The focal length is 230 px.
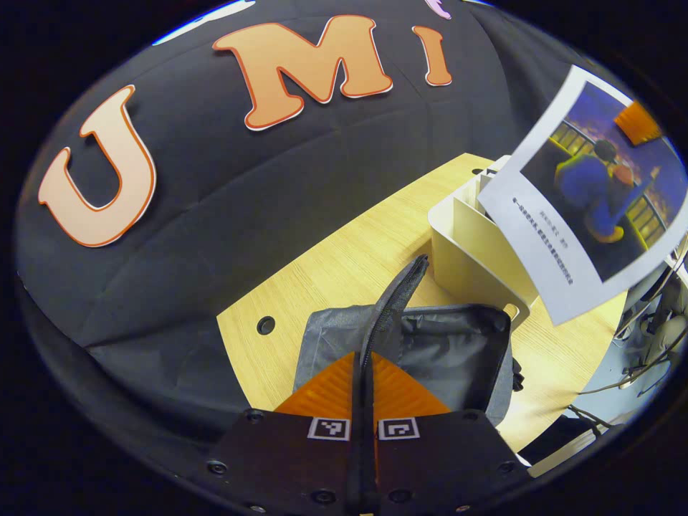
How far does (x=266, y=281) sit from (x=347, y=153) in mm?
438

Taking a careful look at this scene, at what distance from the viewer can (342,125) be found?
1.408ft

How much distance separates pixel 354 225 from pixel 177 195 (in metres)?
0.486

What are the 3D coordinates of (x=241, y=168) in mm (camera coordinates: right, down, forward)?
(-192, -190, 367)

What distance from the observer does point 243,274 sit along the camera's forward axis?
546 mm

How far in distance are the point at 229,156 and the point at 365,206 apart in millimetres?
432

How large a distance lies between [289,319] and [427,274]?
1.122ft

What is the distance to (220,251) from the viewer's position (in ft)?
1.495

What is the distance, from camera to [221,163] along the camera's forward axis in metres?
0.333

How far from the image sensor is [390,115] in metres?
0.479

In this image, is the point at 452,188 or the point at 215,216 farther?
the point at 452,188

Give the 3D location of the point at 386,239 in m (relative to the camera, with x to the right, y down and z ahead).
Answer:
(0.114, -0.058, 0.602)

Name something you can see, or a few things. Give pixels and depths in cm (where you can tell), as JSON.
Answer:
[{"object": "grey schoolbag", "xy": [444, 343], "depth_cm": 32.6}, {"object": "white bookshelf", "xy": [473, 251]}, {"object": "blue picture cover", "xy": [588, 194]}, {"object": "wooden table", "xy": [344, 265], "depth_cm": 58.0}]

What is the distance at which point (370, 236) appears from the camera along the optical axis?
62.5 cm

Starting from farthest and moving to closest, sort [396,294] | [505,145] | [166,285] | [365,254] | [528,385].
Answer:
[505,145] → [365,254] → [166,285] → [528,385] → [396,294]

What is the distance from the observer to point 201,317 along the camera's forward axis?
20.86 inches

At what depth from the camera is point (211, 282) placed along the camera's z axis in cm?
48.8

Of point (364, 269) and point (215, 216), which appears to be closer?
point (215, 216)
